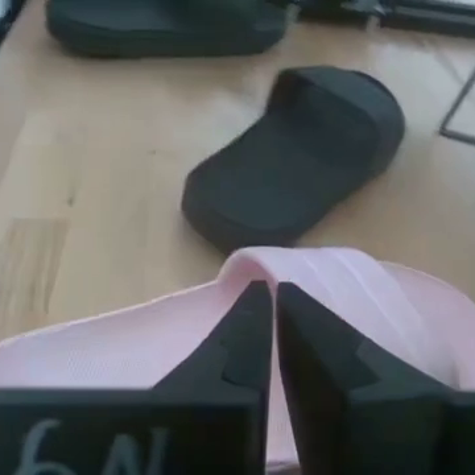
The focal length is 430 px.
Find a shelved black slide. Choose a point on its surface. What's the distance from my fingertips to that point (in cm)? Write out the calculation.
Where the fingertips would meet: pixel (276, 308), depth ≈ 10.9 cm
Shelved black slide: pixel (319, 145), depth ≈ 29.6 cm
Forward = object depth − fingertip depth = 29.6 − 10.9 = 18.7 cm
Right of the fingertips ≈ 4.8 cm
Down from the fingertips ≈ -8.0 cm
Distance = √(forward² + right² + down²) = √(18.7² + 4.8² + (-8.0)²) = 20.9 cm
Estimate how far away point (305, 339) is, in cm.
7.6
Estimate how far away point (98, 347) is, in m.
0.182
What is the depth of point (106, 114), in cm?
34.0
